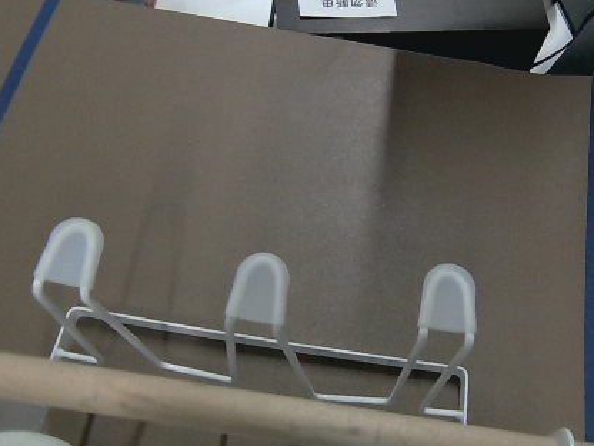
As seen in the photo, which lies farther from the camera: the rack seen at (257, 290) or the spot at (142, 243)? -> That's the spot at (142, 243).
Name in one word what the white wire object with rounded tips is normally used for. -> Hanging
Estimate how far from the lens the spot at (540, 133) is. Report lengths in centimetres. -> It's about 44.8 centimetres away.
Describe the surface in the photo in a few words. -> A plain brown surface
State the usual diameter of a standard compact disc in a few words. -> About 12 centimetres
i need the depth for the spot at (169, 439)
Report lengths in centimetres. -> Maybe 36.4 centimetres.
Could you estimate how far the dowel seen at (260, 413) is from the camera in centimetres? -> Depth: 20.2 centimetres.
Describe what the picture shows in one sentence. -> A white wire rack with three rounded hooks sits on a brown surface with blue strips at its sides, and a pale wooden rod crosses the foreground.
